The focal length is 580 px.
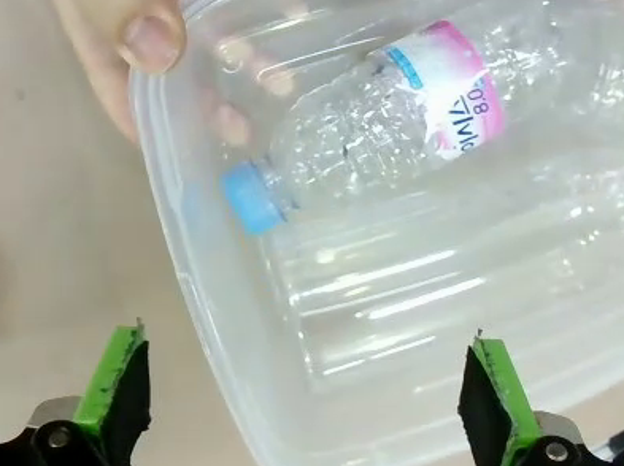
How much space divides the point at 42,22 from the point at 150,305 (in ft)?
0.642

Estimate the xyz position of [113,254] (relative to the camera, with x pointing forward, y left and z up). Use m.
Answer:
(0.357, 0.128, -0.015)

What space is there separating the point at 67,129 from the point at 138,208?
0.068m

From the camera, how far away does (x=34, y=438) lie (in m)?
0.094

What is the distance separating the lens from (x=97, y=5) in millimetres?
142

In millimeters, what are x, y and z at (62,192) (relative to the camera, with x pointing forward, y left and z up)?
(341, 158, 25)

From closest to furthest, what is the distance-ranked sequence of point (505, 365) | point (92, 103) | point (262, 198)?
point (505, 365) → point (262, 198) → point (92, 103)

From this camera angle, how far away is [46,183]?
0.338 metres

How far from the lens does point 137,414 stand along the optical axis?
0.124 meters

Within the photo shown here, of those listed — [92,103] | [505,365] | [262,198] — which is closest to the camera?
[505,365]

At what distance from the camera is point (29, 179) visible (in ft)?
1.101

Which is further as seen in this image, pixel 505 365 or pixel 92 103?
pixel 92 103

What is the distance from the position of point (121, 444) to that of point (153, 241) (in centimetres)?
25.7

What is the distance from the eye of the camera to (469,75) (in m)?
0.226

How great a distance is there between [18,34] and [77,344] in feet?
0.694

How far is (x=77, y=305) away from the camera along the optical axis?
14.27 inches

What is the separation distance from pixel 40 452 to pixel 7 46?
304mm

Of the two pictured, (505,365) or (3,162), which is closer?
(505,365)

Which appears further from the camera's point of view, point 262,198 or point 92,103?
point 92,103

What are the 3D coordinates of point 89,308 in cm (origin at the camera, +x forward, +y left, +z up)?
(36.5, 14.8, -5.2)

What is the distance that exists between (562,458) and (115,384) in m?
0.091

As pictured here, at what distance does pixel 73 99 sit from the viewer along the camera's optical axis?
1.070 feet

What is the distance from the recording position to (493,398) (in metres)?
0.117
